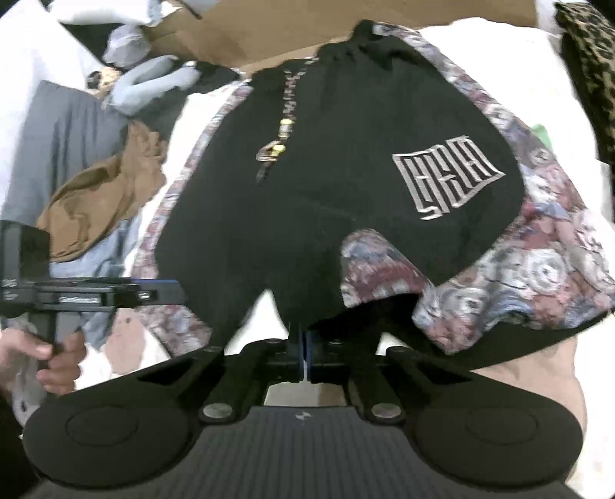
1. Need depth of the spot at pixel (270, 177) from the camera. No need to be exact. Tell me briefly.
Close to 35 cm.
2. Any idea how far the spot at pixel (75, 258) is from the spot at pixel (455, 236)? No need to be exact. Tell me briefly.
Around 76 cm.
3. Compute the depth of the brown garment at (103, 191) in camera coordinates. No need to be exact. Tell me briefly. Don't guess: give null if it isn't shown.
I'd say 62 cm.
